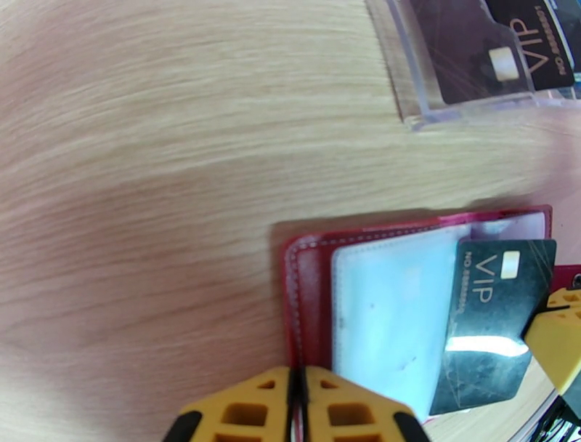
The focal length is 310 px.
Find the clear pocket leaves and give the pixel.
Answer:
[391, 312]

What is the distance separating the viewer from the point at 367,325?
9.2 cm

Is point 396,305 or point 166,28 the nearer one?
point 166,28

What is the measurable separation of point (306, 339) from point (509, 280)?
0.084 metres

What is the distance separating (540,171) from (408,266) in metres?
0.126

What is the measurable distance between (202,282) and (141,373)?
0.037 meters

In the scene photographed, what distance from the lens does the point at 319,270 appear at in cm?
9.0

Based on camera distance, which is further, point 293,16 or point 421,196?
point 421,196

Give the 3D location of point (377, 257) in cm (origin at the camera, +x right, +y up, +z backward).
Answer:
(2.6, -0.9, -9.2)

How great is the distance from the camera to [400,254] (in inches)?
3.69

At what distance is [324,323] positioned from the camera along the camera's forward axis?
0.301ft

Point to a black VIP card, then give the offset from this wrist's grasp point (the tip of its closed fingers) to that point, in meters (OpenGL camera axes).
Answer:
[494,320], offset (0.080, 0.010, -0.009)

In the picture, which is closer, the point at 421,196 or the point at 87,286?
the point at 87,286

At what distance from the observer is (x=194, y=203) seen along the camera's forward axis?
7.9cm

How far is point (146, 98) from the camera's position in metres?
0.071

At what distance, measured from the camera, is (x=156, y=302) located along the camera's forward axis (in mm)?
78

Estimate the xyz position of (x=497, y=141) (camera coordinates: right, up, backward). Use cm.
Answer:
(9.7, 4.1, -11.5)

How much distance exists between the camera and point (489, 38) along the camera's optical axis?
0.068 meters

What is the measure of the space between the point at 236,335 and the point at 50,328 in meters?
0.062

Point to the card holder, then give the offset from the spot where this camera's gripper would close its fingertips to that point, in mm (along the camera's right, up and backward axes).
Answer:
(309, 291), offset (3, 29, 0)
